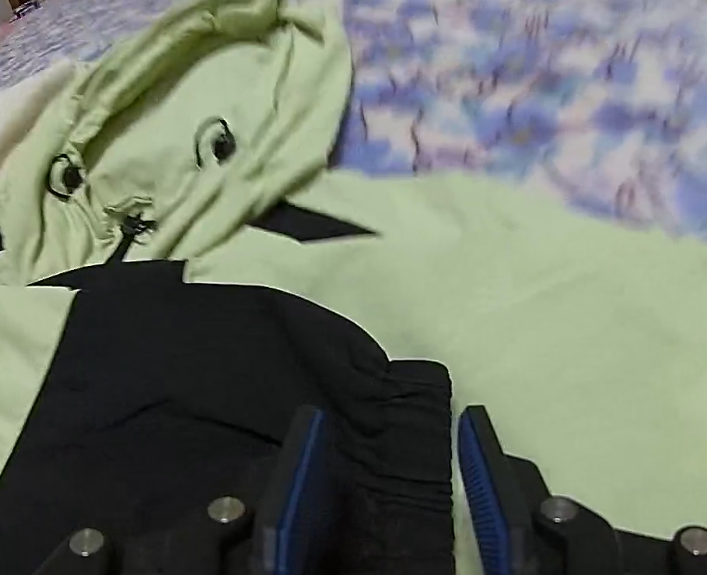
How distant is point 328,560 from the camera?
137 mm

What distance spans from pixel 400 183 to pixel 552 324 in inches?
4.54

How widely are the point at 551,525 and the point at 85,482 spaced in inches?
7.00

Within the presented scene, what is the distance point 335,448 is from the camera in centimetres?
16.3

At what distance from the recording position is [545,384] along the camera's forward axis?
165mm

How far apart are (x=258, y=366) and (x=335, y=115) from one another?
172 mm

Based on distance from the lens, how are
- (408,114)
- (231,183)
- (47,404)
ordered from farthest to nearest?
(408,114), (231,183), (47,404)

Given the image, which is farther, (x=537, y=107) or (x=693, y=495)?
(x=537, y=107)

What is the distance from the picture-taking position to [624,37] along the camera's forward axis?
1.128 ft

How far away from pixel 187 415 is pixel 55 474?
0.074m

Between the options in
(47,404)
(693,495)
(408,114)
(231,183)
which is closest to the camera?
(693,495)

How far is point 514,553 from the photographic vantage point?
6.7cm

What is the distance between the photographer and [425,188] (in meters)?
0.246

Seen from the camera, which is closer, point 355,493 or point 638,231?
point 355,493

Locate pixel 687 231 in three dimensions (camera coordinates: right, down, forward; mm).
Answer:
(173, -30, 203)

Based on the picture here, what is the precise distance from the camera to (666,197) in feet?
0.715

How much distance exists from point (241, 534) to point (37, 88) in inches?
16.80

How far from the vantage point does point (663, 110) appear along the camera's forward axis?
262mm

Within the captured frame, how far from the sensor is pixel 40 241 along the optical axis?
0.846 feet

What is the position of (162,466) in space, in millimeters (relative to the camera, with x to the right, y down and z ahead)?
(-74, 67, 163)

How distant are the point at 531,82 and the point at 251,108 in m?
0.194

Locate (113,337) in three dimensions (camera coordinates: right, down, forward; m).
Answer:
(-0.111, 0.022, 0.199)
